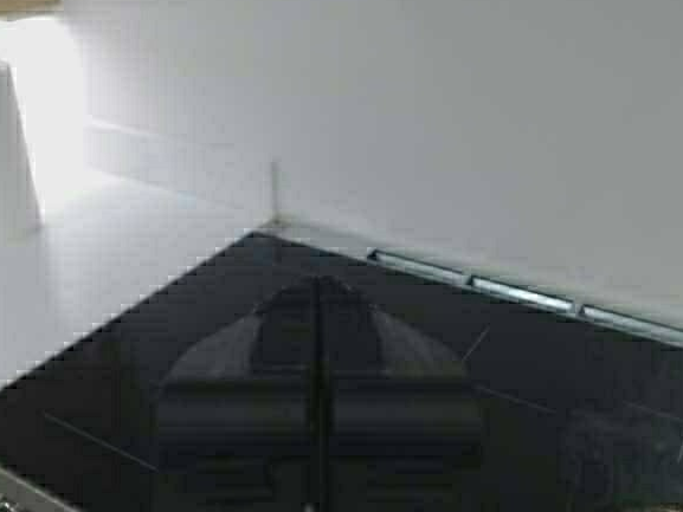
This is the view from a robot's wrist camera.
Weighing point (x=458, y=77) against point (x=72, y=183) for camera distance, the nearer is point (x=458, y=77).
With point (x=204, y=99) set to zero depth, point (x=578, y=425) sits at -391 mm.
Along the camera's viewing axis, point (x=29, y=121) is 1300 mm out.
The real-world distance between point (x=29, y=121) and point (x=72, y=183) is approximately 149 mm.
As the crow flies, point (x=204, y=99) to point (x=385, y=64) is 298 mm.
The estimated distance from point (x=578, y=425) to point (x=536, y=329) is 167 mm.
